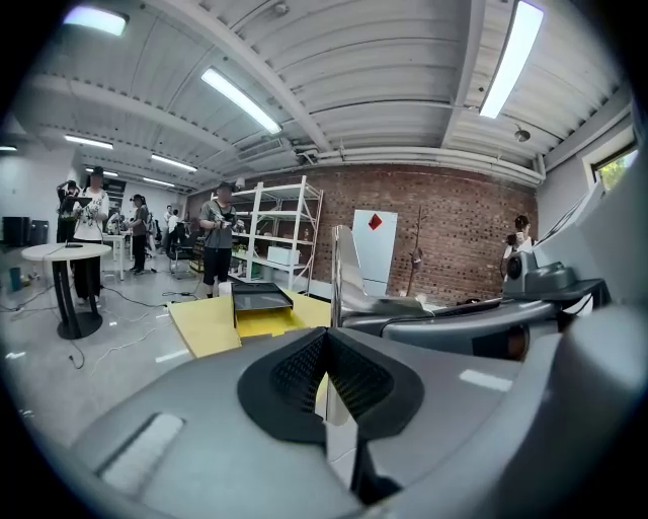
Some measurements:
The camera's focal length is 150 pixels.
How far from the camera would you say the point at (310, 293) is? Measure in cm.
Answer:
1117
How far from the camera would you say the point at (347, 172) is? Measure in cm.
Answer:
1025
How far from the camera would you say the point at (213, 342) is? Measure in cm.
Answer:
142
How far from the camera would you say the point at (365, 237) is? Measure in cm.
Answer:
750
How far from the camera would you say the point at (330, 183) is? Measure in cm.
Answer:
1071
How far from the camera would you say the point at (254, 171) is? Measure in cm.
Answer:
1318
